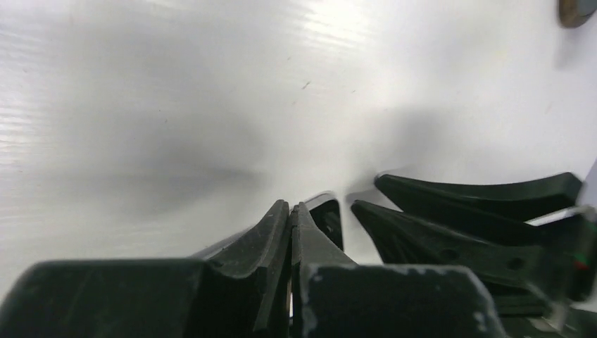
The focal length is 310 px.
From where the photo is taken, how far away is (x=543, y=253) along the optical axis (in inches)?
5.52

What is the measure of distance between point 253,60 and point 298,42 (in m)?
0.028

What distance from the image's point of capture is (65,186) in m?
0.137

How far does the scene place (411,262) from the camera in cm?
20.2

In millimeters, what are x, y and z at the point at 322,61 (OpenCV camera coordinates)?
(12, -65, 180)

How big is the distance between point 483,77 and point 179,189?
266mm

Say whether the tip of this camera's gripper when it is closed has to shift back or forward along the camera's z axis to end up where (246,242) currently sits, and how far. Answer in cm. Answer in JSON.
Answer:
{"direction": "back", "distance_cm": 5.8}

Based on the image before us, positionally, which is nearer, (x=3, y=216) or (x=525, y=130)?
(x=3, y=216)

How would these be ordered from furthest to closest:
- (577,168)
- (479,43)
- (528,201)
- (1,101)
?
(577,168)
(479,43)
(528,201)
(1,101)

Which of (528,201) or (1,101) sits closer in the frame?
(1,101)

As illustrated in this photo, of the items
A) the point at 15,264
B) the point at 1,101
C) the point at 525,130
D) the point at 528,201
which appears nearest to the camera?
the point at 1,101

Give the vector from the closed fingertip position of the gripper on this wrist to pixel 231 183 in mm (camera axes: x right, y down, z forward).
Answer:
(-37, -10, 32)

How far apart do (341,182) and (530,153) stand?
0.310 metres

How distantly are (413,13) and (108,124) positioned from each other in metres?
0.192

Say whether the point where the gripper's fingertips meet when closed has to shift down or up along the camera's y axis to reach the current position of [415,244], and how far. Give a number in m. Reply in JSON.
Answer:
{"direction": "down", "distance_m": 0.028}

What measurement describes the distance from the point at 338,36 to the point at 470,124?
0.592 ft

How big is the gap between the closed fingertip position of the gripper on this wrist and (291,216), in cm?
2.8

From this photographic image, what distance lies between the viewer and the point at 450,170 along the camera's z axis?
0.304 m

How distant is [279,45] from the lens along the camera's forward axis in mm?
162

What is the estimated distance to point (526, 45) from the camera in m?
0.284

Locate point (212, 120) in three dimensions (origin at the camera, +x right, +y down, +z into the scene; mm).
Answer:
(-47, -28, 160)

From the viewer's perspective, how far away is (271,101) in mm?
173

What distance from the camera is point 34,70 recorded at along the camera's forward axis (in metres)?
0.116

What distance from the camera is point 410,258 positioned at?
202mm

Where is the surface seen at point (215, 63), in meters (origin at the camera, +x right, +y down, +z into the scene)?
(-0.043, -0.053, 0.149)

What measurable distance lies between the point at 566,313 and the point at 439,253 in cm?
5.8
